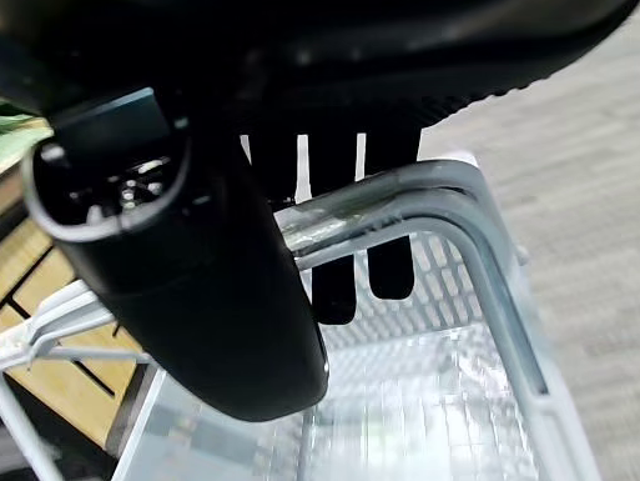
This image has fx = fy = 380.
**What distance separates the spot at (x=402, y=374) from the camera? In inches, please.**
14.5 in

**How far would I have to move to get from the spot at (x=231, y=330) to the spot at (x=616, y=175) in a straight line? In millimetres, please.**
1310 mm

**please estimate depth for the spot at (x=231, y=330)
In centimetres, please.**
6.0 cm

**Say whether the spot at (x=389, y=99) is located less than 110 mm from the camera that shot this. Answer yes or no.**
yes

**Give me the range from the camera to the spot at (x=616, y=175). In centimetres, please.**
106.7 cm

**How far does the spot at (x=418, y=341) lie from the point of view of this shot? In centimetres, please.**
38.2 cm

